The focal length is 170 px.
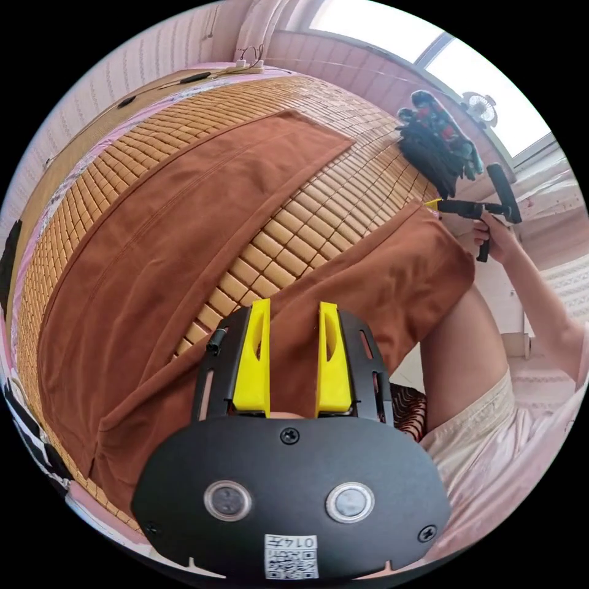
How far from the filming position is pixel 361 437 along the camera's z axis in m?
0.045

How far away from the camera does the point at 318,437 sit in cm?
4.6

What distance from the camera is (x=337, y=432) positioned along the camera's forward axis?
1.85 inches

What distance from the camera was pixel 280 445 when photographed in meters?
0.044

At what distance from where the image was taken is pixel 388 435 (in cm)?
4.5

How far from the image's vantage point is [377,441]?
44 millimetres

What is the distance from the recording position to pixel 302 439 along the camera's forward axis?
45 mm
